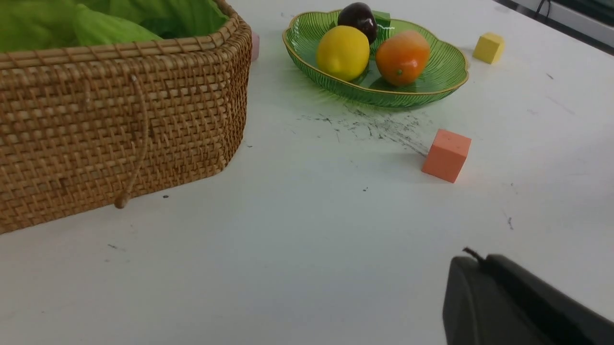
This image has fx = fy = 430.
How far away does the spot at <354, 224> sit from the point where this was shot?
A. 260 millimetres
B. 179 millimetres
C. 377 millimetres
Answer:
C
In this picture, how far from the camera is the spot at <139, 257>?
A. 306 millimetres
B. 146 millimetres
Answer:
A
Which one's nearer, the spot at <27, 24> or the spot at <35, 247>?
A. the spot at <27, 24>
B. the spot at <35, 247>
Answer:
B
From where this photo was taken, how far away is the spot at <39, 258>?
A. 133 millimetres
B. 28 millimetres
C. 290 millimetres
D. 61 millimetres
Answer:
C
